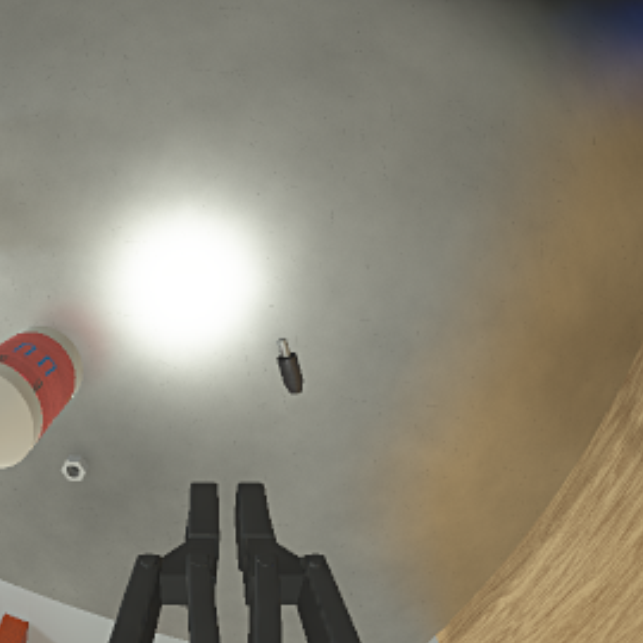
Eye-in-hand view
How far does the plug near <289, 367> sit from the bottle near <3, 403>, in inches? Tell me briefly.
About 6.2 inches.
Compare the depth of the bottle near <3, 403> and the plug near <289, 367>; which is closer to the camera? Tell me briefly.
The bottle, I think.
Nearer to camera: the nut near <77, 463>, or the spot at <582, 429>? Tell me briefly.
The nut near <77, 463>, it seems.
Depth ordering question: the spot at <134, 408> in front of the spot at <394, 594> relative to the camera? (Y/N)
Y.
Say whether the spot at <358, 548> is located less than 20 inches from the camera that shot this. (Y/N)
Y.
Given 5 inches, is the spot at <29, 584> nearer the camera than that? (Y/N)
N.
